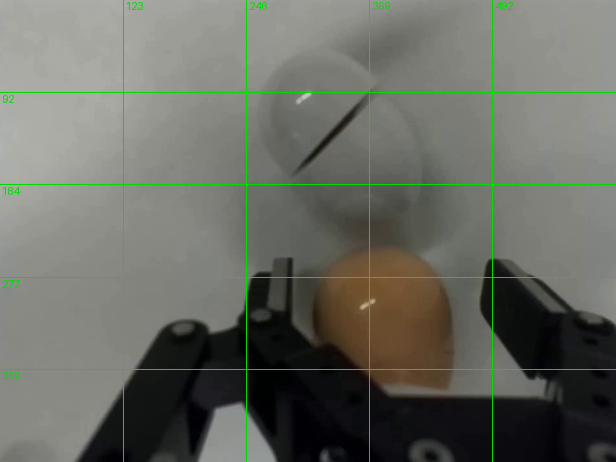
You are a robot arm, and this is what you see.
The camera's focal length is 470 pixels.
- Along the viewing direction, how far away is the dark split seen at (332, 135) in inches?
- The dark split seen at (332, 135) sits about 5.2 inches away.
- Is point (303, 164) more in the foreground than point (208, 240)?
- yes
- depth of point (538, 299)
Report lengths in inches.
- The depth is 5.3 inches.
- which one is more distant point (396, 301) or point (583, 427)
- Farther: point (396, 301)
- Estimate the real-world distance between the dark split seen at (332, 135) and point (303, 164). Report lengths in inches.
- roughly 0.5 inches
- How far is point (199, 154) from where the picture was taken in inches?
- Close to 6.7 inches.
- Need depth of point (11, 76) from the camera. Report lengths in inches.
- Looks like 6.6 inches.
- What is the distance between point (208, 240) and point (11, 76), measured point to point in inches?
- About 3.6 inches.
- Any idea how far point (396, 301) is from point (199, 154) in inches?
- roughly 3.4 inches
